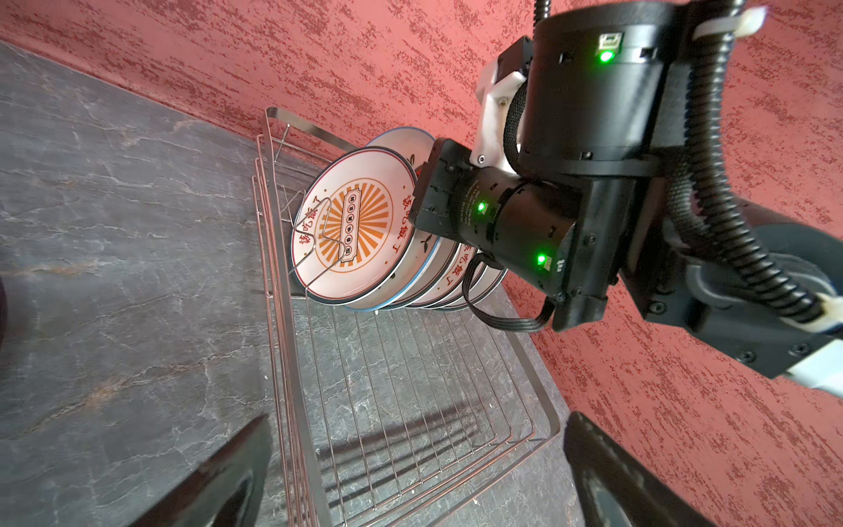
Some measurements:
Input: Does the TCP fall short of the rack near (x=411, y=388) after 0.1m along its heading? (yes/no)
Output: Yes.
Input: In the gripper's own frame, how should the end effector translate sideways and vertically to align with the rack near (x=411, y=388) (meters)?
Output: To line the gripper up with the rack near (x=411, y=388) in its own frame, it should move 0.006m left and 0.224m down.
